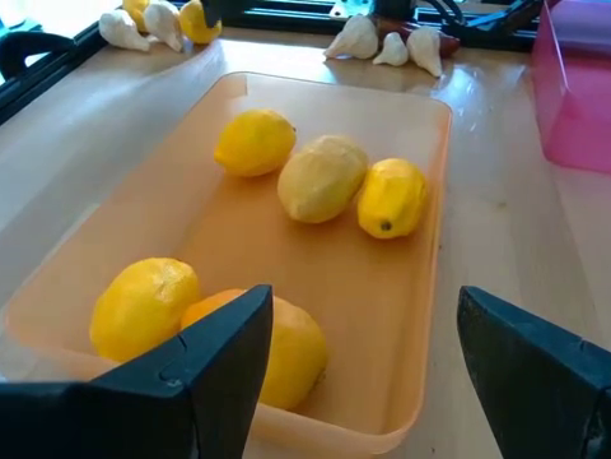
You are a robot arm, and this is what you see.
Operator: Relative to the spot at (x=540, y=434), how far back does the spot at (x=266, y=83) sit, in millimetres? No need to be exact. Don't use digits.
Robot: Two hundred eighty-two millimetres
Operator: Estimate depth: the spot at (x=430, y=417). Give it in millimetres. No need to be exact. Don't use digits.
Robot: Two hundred twelve millimetres
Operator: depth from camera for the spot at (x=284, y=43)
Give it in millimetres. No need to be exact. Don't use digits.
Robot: Five hundred forty-one millimetres
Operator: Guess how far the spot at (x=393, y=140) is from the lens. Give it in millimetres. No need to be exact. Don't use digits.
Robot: Three hundred fifty-seven millimetres
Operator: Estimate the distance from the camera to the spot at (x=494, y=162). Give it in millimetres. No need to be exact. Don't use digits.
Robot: Three hundred fifty-eight millimetres
